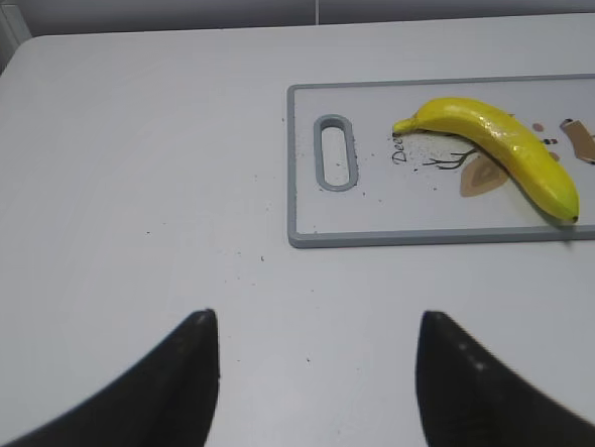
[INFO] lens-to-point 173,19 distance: 68.7 cm.
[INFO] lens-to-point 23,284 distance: 41.3 cm.
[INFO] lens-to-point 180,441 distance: 9.2 cm.
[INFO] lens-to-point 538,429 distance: 7.1 cm.
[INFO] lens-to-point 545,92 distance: 53.9 cm.
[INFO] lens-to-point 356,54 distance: 60.9 cm.
